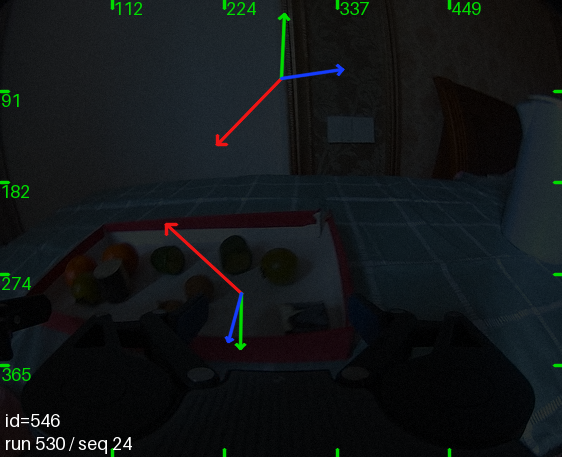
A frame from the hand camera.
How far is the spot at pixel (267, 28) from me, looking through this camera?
Depth: 0.693 m.

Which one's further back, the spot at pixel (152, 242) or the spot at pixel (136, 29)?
That would be the spot at pixel (136, 29).

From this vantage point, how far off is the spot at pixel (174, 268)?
The spot at pixel (174, 268) sits about 0.260 m away.

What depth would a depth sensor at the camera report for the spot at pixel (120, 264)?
It's 0.223 m away.

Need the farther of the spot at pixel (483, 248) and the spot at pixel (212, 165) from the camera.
The spot at pixel (212, 165) is further away.

